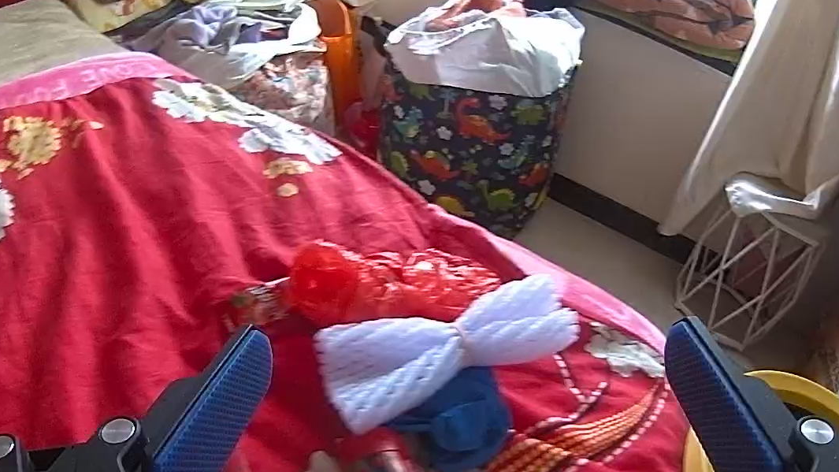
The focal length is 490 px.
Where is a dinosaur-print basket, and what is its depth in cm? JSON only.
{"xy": [477, 154], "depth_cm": 123.6}
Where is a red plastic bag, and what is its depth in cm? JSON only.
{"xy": [333, 285], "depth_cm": 26.9}
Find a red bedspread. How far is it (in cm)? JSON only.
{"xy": [70, 246], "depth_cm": 26.7}
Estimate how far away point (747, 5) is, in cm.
119.0
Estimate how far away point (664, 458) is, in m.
0.284
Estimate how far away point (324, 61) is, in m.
1.478
